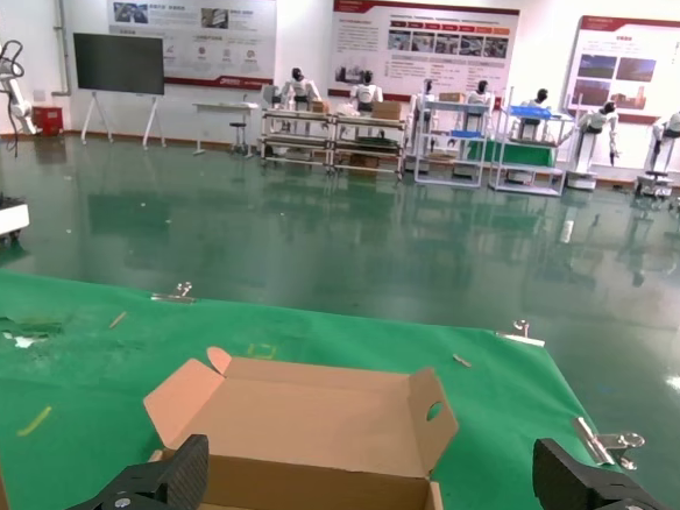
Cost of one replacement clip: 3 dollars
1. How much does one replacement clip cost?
One replacement clip costs 3 dollars.
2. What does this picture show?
An open cardboard box sits on a green-covered table between two dark gripper parts, with a row of robots and shelves across a shiny-floored room.
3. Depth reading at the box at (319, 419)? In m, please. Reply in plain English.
Maybe 0.48 m.
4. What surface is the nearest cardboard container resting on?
A green cloth
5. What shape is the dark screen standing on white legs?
Rectangle
